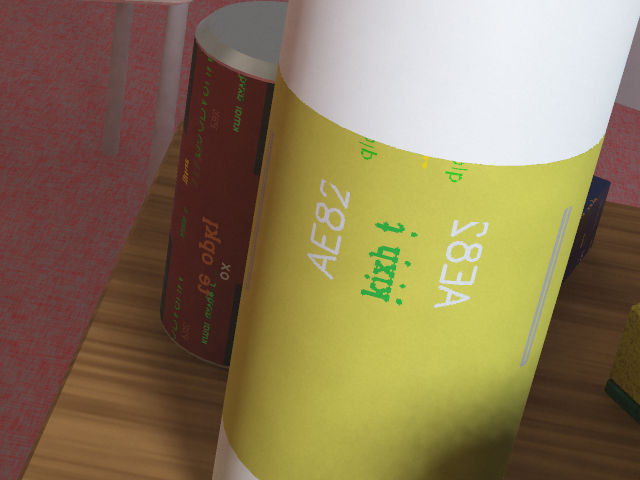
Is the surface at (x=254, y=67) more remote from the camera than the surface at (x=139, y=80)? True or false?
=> False
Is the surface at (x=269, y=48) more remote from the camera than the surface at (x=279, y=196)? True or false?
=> True
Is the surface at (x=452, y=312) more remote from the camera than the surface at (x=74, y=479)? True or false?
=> False
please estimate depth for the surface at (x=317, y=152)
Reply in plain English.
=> Maybe 34.5 cm.
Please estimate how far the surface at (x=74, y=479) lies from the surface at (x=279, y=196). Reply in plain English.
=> Just about 13.8 cm.
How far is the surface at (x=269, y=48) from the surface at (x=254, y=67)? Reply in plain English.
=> I'd say 1.3 cm.
